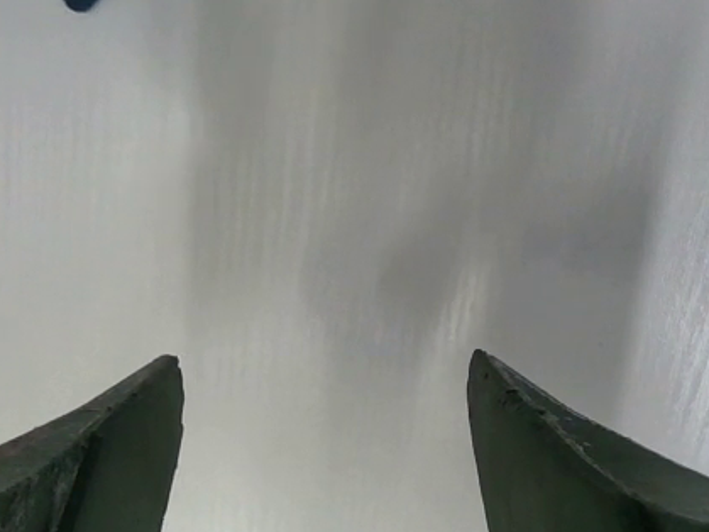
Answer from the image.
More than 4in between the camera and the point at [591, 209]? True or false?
true
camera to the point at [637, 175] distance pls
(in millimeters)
Looks like 154mm.
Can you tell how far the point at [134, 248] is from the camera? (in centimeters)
That's 21cm.
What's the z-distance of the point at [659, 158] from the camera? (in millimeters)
Approximately 151mm.
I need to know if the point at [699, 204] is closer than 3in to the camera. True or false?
false
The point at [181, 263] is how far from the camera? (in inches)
Looks like 8in.
